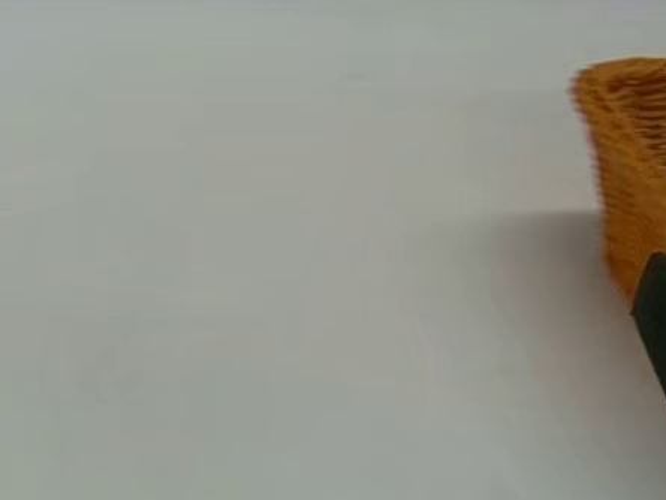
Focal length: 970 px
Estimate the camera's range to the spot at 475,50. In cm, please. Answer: 68.2cm
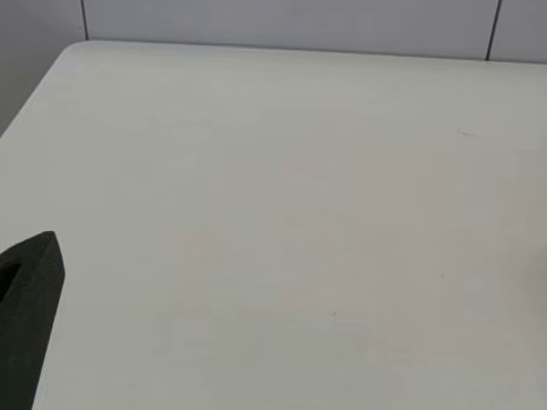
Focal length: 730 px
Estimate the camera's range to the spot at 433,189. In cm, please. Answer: 53.5cm
